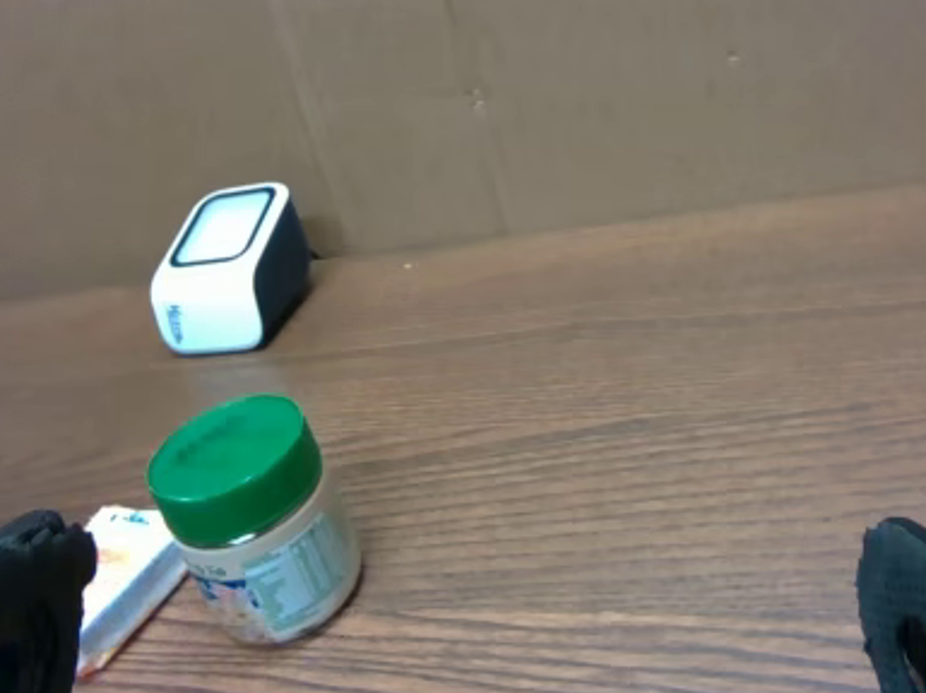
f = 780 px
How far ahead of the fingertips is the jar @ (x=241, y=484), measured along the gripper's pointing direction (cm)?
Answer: 15.9 centimeters
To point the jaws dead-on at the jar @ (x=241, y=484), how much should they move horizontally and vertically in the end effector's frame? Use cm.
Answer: 9.3 centimeters left and 12.3 centimeters down
